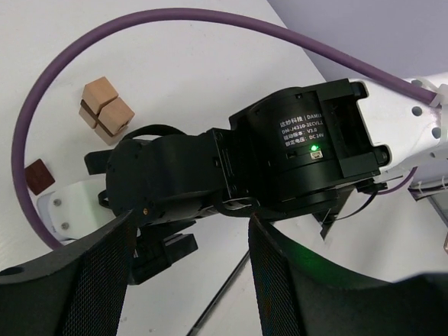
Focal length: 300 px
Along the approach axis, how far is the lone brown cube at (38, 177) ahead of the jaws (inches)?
~5.9 inches
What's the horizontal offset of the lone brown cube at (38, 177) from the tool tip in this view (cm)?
Left 19.7 centimeters
